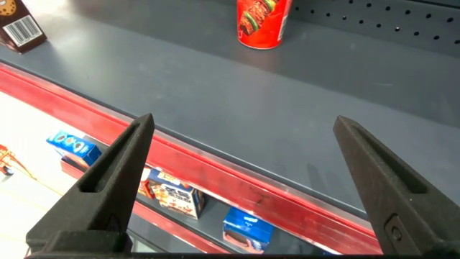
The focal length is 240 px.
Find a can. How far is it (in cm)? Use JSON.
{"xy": [262, 14], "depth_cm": 29.4}
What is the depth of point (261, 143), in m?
0.227
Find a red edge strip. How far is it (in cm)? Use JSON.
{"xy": [318, 226], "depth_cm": 19.9}
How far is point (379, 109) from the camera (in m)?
0.257
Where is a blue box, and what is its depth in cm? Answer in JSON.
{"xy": [248, 231], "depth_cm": 43.7}
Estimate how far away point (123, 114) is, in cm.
24.5
